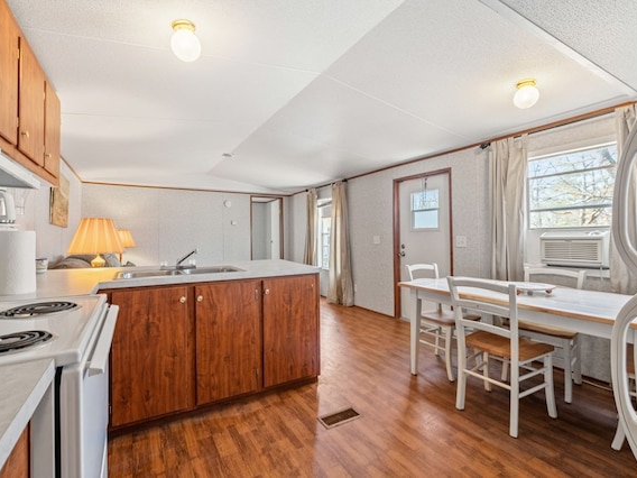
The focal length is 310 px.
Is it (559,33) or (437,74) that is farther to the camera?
(437,74)

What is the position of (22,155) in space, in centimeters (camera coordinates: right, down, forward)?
(-141, -40, 139)

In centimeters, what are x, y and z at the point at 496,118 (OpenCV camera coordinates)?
(153, -104, 275)

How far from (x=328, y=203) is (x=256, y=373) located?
3.97m

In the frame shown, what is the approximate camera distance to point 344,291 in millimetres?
4998

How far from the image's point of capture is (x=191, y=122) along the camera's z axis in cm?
298

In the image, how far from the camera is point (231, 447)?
65.5 inches

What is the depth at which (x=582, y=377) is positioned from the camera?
2573 millimetres

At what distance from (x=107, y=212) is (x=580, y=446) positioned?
6234mm

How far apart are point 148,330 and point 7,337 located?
103 centimetres

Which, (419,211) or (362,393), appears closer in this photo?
(362,393)

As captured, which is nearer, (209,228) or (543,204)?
(543,204)

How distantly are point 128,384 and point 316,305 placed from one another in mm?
1319

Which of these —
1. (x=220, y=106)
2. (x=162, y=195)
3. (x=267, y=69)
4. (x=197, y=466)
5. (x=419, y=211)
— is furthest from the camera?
(x=162, y=195)

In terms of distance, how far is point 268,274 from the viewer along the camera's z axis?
2168 mm

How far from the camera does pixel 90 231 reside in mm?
2588

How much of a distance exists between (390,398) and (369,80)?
227cm

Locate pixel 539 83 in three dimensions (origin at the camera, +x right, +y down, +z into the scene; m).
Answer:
(1.51, -1.06, 2.19)

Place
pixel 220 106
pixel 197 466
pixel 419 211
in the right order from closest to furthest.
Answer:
1. pixel 197 466
2. pixel 220 106
3. pixel 419 211

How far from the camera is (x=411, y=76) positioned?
217 centimetres

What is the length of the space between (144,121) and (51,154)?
3.81 ft

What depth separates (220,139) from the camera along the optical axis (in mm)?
3608

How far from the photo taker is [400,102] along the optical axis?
2537 millimetres
